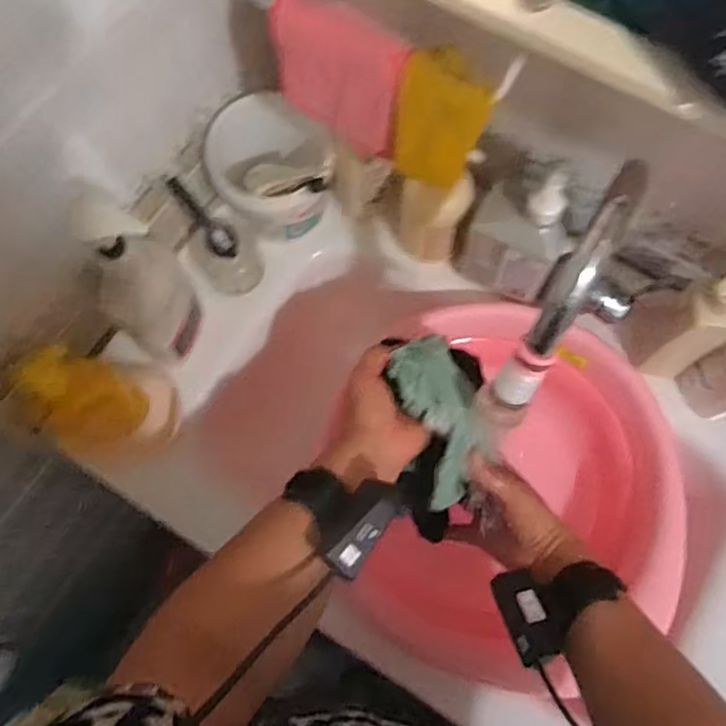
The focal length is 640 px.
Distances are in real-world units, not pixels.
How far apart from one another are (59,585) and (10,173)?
700mm

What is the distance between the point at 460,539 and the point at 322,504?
21.9 cm

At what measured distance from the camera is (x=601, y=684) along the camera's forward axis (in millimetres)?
461

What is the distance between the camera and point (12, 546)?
0.810 metres

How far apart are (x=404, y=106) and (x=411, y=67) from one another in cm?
2.8

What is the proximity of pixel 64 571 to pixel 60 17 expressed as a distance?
0.786 metres

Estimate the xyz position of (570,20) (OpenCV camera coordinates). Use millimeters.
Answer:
(128, -211, 397)

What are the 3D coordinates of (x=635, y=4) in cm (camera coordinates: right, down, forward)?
(16.1, -21.1, 38.0)

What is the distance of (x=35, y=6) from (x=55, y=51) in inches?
1.40

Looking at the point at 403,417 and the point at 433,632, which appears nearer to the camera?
the point at 403,417

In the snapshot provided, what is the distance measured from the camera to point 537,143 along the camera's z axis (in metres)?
0.652

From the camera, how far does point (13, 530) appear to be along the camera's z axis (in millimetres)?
793

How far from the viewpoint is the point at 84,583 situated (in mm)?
1025

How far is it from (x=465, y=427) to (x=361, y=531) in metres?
0.143

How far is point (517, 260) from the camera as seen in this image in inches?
25.31

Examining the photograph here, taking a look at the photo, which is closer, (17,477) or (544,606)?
(544,606)

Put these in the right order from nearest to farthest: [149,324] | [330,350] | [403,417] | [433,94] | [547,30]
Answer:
[547,30]
[433,94]
[403,417]
[149,324]
[330,350]

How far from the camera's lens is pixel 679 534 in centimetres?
63.3

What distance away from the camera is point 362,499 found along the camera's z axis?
0.479 metres

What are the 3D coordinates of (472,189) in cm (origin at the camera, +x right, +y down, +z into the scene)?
(11.0, -17.4, 64.8)

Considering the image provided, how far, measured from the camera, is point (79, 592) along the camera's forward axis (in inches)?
40.19

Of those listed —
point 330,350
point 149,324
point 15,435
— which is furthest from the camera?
point 330,350

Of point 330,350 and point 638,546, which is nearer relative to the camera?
point 638,546
